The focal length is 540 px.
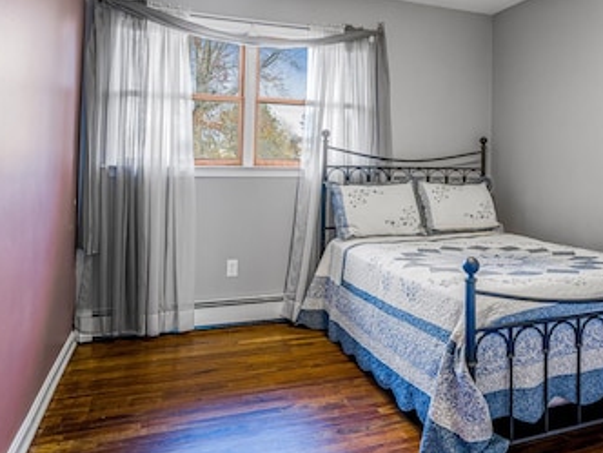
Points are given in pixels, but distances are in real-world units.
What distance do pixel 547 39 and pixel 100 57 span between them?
3132mm

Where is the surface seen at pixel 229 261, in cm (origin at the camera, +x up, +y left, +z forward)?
(-25, 50, 408)

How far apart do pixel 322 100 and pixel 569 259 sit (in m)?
2.11

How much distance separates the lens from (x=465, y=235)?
3.80m

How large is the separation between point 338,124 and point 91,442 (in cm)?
262

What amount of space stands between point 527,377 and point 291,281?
2.25 m

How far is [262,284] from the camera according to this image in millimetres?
4155

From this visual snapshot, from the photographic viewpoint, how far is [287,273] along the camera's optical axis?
13.6 ft

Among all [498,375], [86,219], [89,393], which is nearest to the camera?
[498,375]

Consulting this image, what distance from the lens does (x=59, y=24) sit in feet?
9.53

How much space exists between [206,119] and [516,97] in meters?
2.45

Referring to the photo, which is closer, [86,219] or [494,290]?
[494,290]

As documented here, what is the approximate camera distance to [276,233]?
4.15 m

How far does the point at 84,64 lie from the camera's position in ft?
12.1

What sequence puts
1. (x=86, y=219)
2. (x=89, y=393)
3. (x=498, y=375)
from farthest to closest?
(x=86, y=219)
(x=89, y=393)
(x=498, y=375)

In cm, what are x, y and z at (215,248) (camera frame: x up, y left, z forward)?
(-15, 60, 406)

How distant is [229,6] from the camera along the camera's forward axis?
3.96 m

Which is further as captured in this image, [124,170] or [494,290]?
[124,170]

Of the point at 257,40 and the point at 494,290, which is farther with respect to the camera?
the point at 257,40

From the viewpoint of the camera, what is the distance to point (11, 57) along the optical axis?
2040 millimetres

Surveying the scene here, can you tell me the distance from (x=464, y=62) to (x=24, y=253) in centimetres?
358

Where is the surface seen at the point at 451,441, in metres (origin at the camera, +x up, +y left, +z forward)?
(-0.79, -0.56, 1.95)

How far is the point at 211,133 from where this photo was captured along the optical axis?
13.4ft
